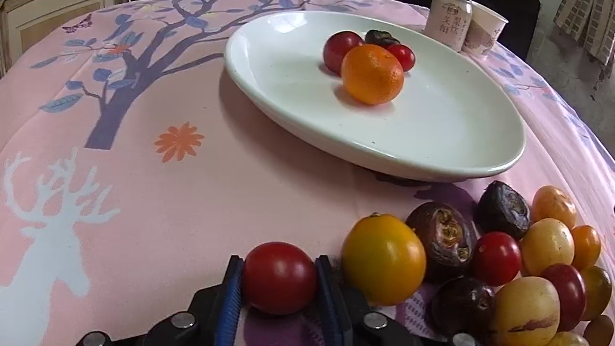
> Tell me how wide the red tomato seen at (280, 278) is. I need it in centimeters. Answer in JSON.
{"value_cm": 2.7}
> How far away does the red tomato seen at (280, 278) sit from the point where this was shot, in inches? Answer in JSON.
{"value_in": 4.0}
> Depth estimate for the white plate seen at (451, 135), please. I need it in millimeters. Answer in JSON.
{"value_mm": 199}
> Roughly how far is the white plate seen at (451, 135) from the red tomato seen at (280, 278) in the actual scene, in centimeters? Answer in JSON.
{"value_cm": 18.2}
